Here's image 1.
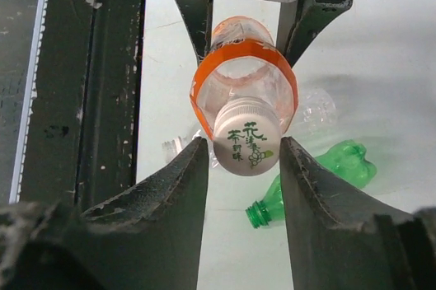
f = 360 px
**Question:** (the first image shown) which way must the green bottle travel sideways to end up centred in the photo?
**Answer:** left

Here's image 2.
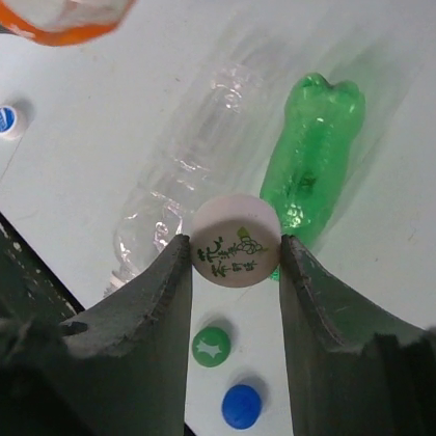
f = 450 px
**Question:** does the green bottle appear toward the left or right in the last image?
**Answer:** right

